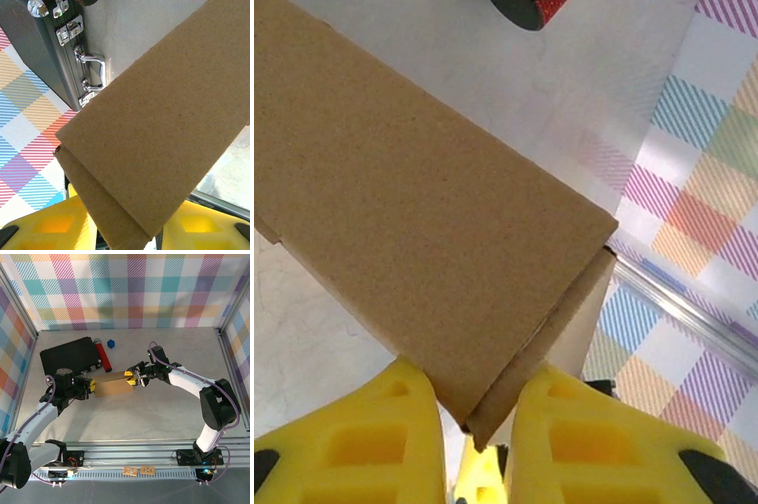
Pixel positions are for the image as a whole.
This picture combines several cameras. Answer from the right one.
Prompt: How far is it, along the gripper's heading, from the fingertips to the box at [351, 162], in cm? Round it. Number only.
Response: 3

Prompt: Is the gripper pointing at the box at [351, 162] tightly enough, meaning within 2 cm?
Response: no

